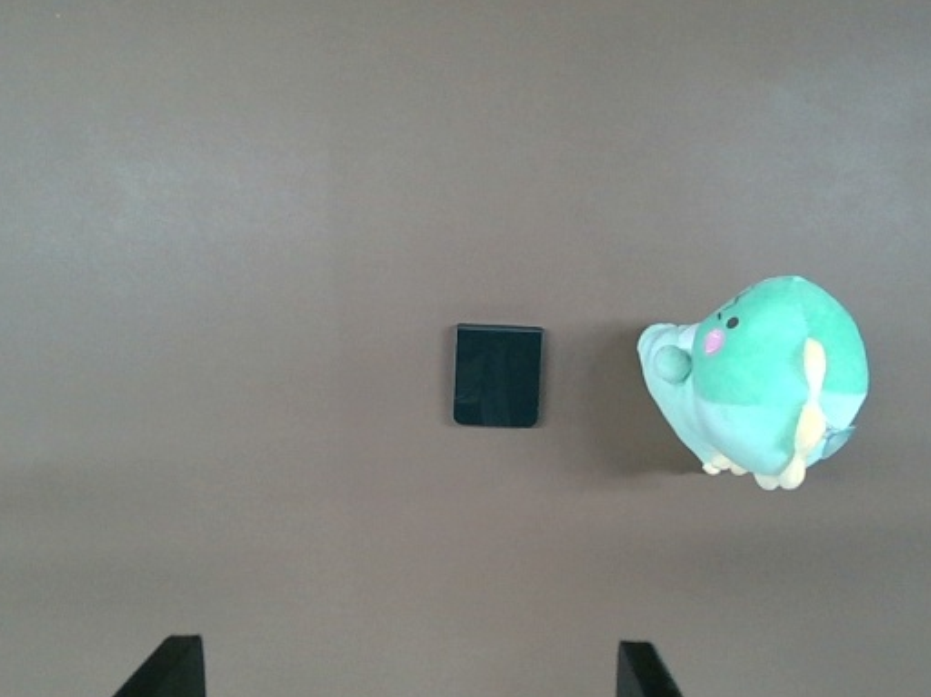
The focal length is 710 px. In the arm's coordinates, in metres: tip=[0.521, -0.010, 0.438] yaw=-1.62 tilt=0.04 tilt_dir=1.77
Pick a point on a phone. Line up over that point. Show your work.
Phone: pixel (496, 374)
Going straight down, the gripper lands at: (464, 408)
Gap right in the image ≈ 0.028 m
Gap up in the image ≈ 0.028 m
Image right, in the arm's axes = (cos(yaw), sin(yaw)) = (cos(-1.62), sin(-1.62)) = (-0.049, -0.999)
Image up, in the arm's axes = (-sin(yaw), cos(yaw)) = (0.999, -0.049)
Move = gap right × image right + gap up × image up = 0.028 × (-0.049, -0.999) + 0.028 × (0.999, -0.049) = (0.027, -0.029) m
Goal = tip + move = (0.521, -0.010) + (0.027, -0.029) = (0.548, -0.039) m
Length of the move = √(0.027² + (-0.029)²) = 0.040 m
Lined up already (within 0.02 m)? 0.040 ≥ 0.02, so no
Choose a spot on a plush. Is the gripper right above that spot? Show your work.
Plush: pixel (763, 378)
Going straight down, the gripper lands at: (464, 408)
Gap right in the image ≈ 0.182 m
Gap up in the image ≈ 0.039 m
Image right, in the arm's axes = (cos(yaw), sin(yaw)) = (cos(-1.62), sin(-1.62)) = (-0.049, -0.999)
Image up, in the arm's axes = (-sin(yaw), cos(yaw)) = (0.999, -0.049)
Move = gap right × image right + gap up × image up = 0.182 × (-0.049, -0.999) + 0.039 × (0.999, -0.049) = (0.030, -0.184) m
Goal = tip + move = (0.521, -0.010) + (0.030, -0.184) = (0.551, -0.194) m
Length of the move = √(0.030² + (-0.184)²) = 0.186 m
Lined up (within 0.02 m)? 0.186 ≥ 0.02, so no
